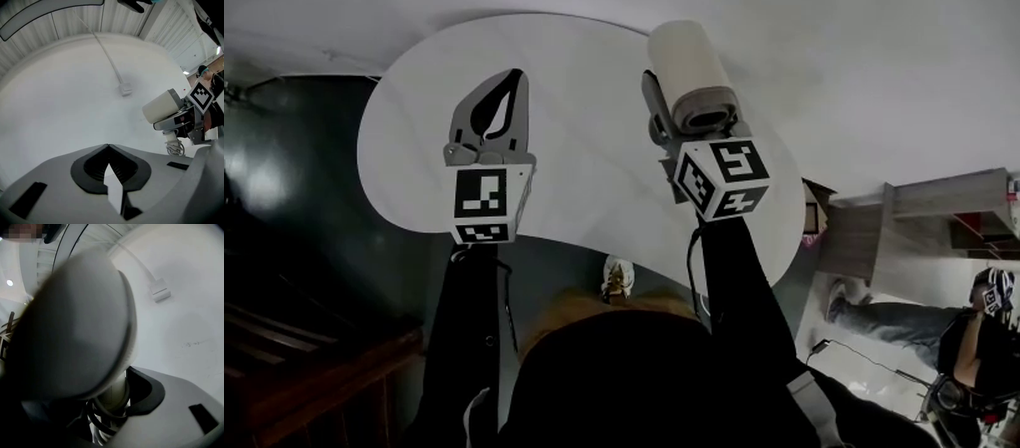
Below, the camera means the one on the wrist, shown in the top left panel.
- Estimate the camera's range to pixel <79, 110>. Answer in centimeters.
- 41.3 cm
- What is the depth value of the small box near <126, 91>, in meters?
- 0.461 m
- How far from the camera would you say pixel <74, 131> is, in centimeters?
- 38.2 cm
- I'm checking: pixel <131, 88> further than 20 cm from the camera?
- yes
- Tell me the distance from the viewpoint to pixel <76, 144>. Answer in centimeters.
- 36.8 cm
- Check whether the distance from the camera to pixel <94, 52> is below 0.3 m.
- no
